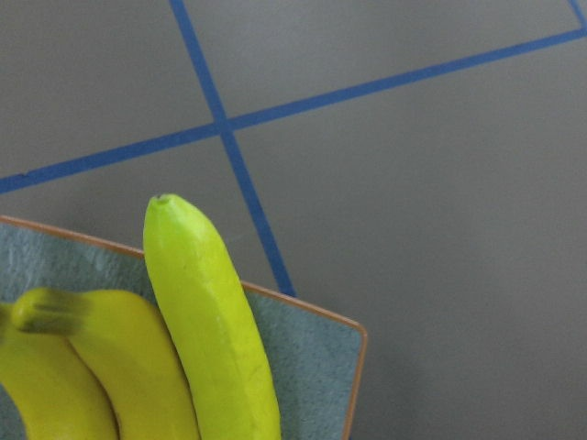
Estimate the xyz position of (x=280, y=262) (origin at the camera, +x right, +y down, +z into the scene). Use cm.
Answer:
(-0.9, 2.8, 29.3)

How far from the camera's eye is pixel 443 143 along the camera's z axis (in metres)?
0.35

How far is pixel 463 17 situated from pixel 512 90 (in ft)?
0.26

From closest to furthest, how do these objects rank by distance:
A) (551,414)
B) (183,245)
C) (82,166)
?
1. (183,245)
2. (82,166)
3. (551,414)

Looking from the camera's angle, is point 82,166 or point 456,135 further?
point 456,135

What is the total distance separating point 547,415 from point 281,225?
0.24 metres

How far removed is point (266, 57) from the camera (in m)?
0.33

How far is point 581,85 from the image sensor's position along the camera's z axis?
403 millimetres

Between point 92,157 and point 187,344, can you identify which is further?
point 92,157

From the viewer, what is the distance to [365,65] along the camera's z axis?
1.143 feet

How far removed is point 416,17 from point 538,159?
0.16m

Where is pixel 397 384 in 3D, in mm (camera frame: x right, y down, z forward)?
(71, 112, 293)

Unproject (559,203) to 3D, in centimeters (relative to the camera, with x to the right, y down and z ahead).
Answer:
(22.8, -1.5, 36.3)

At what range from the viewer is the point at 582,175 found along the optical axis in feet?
1.24

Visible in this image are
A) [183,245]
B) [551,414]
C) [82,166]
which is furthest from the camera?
[551,414]

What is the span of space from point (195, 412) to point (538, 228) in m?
0.30

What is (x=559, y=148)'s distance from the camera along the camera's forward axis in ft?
1.24

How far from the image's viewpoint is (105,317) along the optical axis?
0.18 meters

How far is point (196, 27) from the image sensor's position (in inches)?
12.59

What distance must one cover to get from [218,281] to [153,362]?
0.150 ft

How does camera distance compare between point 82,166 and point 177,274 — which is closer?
point 177,274

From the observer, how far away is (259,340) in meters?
0.21

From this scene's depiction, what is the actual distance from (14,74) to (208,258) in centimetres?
20.7
